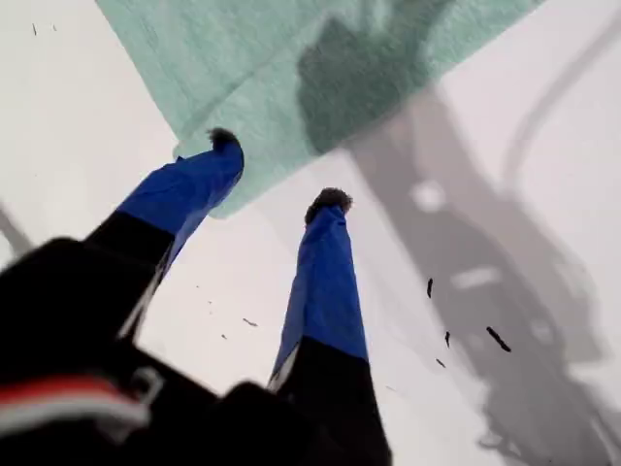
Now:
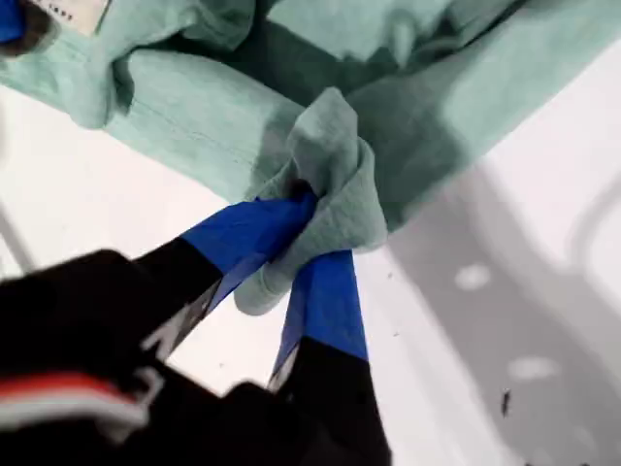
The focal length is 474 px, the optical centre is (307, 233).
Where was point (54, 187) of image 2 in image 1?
[23, 130]
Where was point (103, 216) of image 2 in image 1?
[75, 154]
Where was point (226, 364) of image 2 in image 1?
[202, 285]
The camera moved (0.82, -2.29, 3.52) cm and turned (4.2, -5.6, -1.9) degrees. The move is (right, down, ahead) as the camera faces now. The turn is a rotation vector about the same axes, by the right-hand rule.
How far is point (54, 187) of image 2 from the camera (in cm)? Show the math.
Match in image 1: (23, 130)
Lens distortion: small
Corrected for the turn = (23, 130) rotated by (-4.2, 5.6, 1.9) degrees = (89, 162)
Shift in x = 89 − 54 = 35 px
Pixels from centre = 89 − 307 = -218 px
Depth = (focal length × move right − pixels from centre × move ahead) / shift = (474 × 0.82 − (-218) × 3.52) / 35 = (388.68 − (-767.36)) / 35 = 1156.04 / 35 = 33.0 cm
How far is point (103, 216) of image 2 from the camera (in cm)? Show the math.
Match in image 1: (75, 154)
Lens distortion: small
Corrected for the turn = (75, 154) rotated by (-4.2, 5.6, 1.9) degrees = (134, 185)
Shift in x = 134 − 103 = 31 px
Pixels from centre = 134 − 307 = -173 px
Depth = (focal length × move right − pixels from centre × move ahead) / shift = (474 × 0.82 − (-173) × 3.52) / 31 = (388.68 − (-608.96)) / 31 = 997.64 / 31 = 32.2 cm
